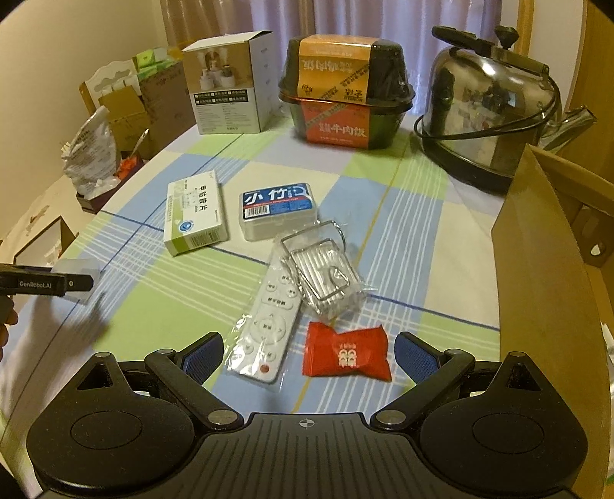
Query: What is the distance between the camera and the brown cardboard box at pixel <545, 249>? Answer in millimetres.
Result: 162 mm
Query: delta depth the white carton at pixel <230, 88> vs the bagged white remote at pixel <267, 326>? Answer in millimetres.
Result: 179 mm
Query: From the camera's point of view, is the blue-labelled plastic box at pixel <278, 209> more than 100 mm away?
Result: yes
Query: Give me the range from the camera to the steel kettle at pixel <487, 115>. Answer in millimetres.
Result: 286 mm
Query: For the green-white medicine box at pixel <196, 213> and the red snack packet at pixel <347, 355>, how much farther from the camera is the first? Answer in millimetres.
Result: 104 mm
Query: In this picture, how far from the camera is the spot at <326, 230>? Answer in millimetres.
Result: 263 mm
